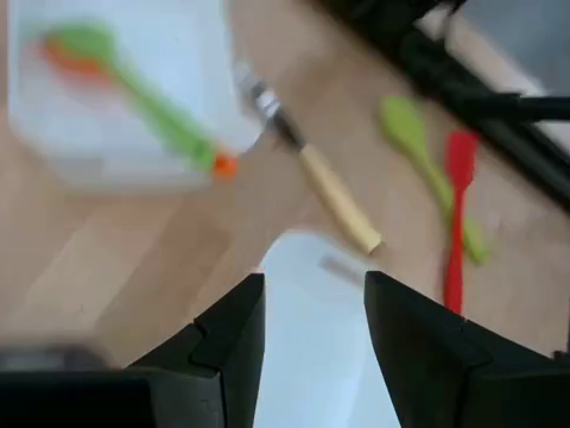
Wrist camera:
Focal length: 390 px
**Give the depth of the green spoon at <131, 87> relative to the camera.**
Close to 24.7 centimeters.

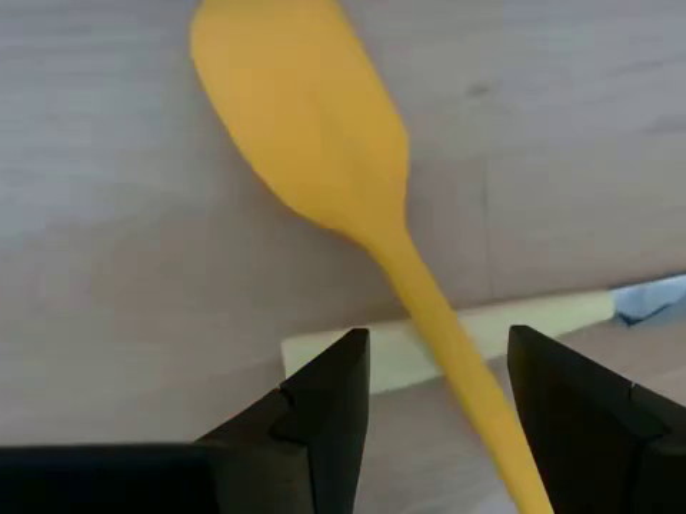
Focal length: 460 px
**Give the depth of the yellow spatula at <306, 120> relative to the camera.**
Close to 11.1 centimeters.

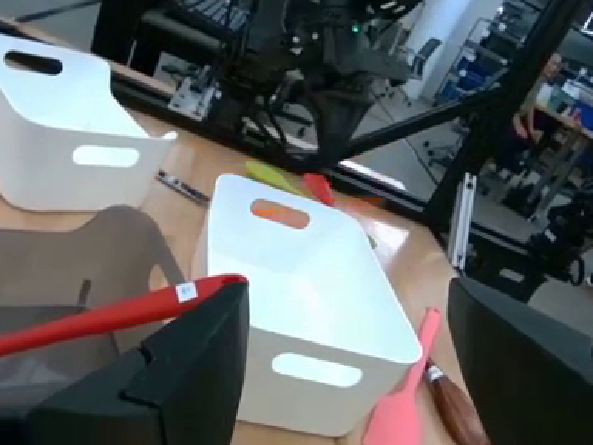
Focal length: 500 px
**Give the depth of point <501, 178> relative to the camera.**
Close to 549.1 centimeters.

